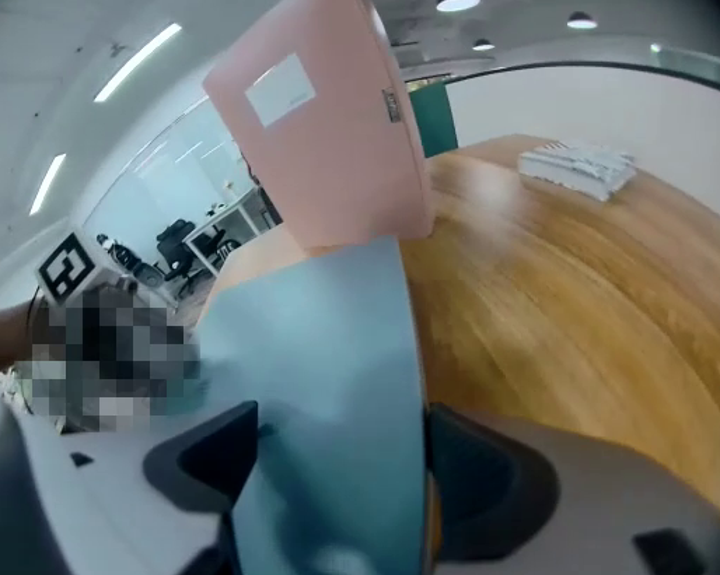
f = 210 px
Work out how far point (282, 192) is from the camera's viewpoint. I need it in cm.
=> around 30.0 cm
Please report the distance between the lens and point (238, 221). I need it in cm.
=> around 301.9 cm
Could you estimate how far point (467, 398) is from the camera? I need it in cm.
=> around 12.9 cm
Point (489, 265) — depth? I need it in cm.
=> around 20.7 cm
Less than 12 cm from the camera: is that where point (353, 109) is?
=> nope
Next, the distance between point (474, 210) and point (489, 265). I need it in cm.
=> around 12.5 cm
